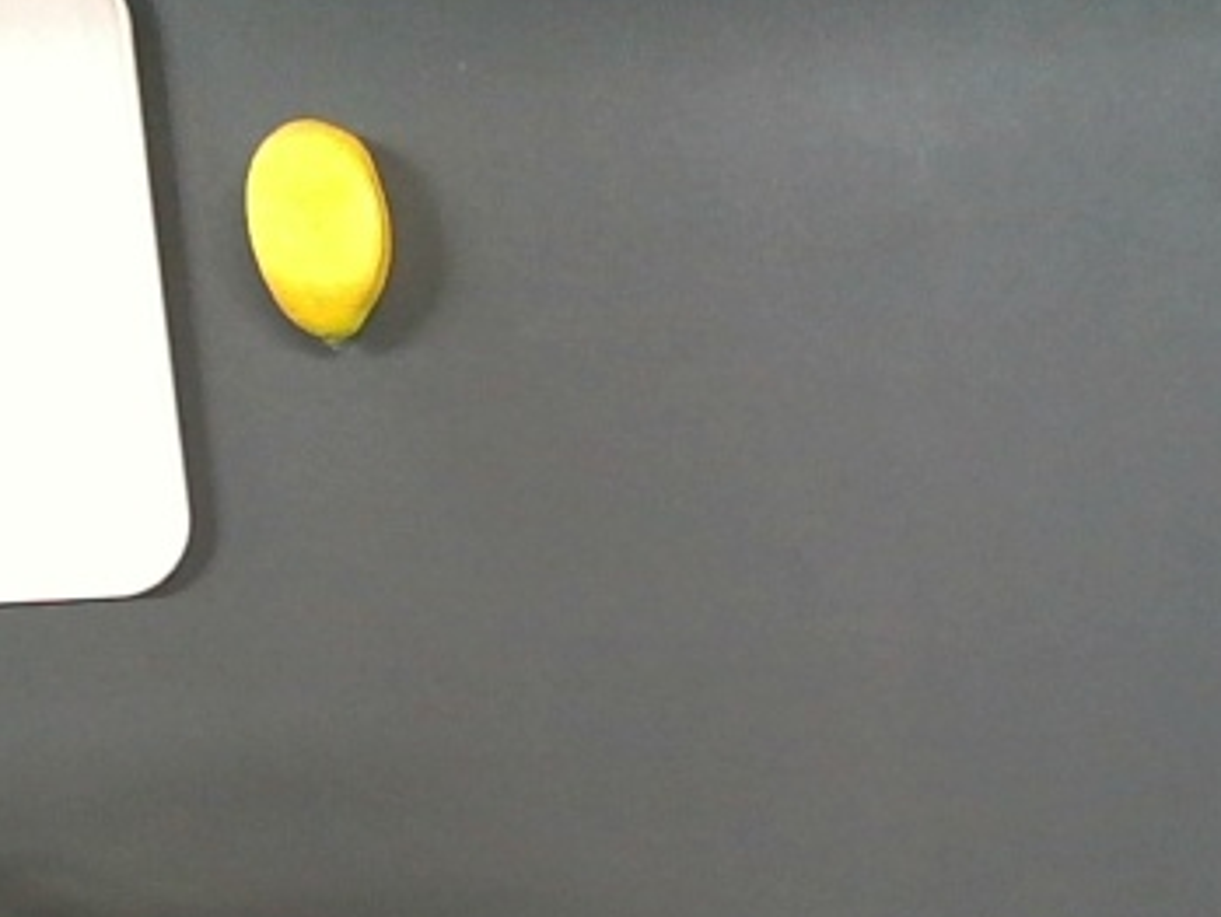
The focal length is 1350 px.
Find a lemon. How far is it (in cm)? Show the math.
Position in the image: (313, 187)
Endpoints: (318, 120), (318, 334)
Apparent size = 334 - 120 = 214 px
Real size: about 8.3 cm
Depth = focal length * real size / apparent size = 1350 * 8.3 / 214 = 52.4 cm
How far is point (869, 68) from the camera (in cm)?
56.4
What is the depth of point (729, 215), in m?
0.57
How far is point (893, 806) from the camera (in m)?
0.63
